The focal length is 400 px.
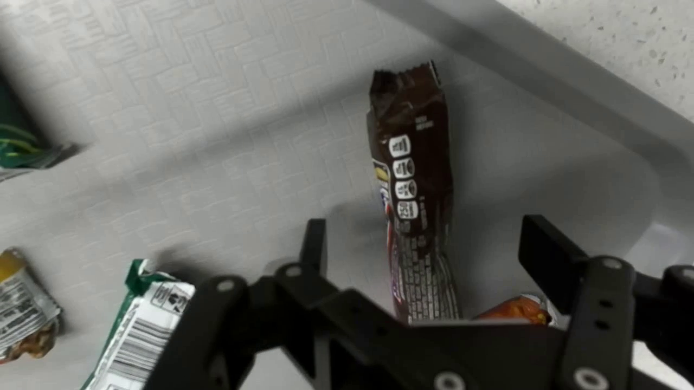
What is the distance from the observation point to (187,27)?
0.150m

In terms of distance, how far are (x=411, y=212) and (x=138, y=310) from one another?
0.123 meters

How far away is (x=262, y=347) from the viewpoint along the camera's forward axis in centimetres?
11.2

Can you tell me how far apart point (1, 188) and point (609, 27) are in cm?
26.5

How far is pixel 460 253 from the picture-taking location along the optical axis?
0.670 ft

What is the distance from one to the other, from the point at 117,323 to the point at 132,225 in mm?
42

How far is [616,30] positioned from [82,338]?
11.35 inches

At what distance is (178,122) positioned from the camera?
0.163 meters

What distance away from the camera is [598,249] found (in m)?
0.212

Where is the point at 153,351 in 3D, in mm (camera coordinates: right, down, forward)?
(-87, 71, 175)

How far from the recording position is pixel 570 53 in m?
0.153

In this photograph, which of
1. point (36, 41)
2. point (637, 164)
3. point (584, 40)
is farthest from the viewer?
point (637, 164)

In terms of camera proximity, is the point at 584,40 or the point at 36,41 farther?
the point at 584,40

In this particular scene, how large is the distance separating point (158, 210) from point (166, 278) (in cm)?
3.0

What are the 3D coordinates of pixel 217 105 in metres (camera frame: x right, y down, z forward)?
(-0.055, -0.035, 0.162)

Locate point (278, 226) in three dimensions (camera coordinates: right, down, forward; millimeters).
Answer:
(-34, 17, 187)

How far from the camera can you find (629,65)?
176mm

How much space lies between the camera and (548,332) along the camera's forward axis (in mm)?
90

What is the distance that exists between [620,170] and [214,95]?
0.635 ft

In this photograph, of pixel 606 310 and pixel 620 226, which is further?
pixel 620 226

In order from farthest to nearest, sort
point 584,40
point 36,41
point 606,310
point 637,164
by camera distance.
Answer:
point 637,164 > point 584,40 > point 36,41 > point 606,310

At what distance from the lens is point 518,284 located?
216 mm

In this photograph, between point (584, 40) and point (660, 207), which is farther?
point (660, 207)
